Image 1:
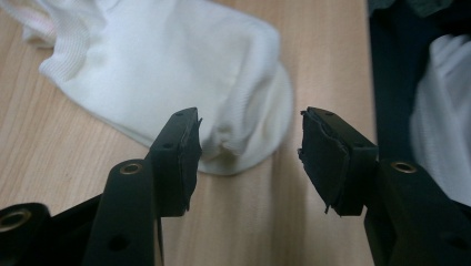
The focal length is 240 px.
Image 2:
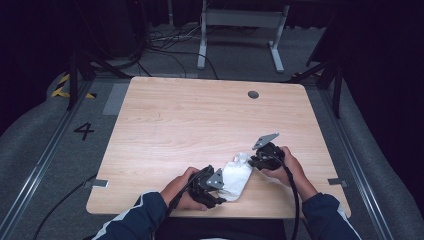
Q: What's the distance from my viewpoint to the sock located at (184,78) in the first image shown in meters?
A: 0.133m
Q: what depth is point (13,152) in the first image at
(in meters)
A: 0.128m
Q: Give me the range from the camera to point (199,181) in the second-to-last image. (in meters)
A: 0.120m
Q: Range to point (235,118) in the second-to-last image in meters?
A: 0.115m
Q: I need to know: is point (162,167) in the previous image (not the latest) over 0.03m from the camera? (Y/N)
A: Y
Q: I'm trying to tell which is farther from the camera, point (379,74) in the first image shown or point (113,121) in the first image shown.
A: point (379,74) in the first image shown
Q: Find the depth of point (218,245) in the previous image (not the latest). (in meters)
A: 0.110m
